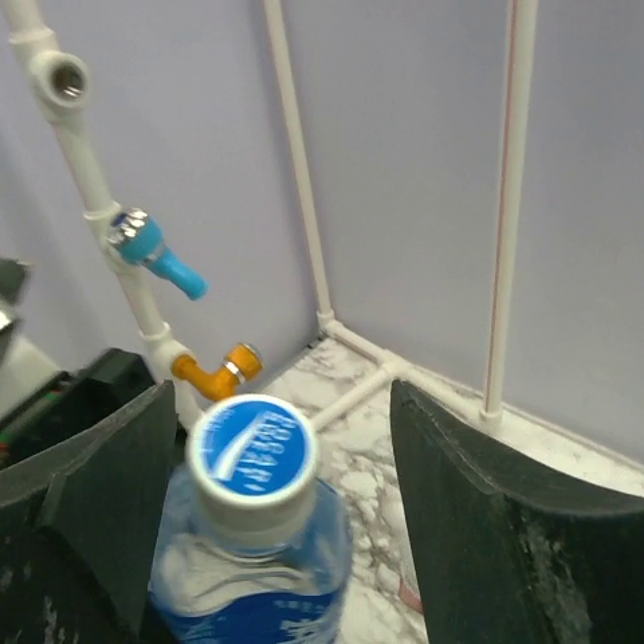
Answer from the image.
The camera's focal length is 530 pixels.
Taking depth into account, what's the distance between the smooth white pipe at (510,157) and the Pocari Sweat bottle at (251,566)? 52.8 centimeters
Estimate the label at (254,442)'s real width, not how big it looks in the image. 2.4 centimeters
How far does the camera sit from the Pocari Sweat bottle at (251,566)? 13.3 centimeters
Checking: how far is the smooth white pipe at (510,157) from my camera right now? 54.5 centimeters
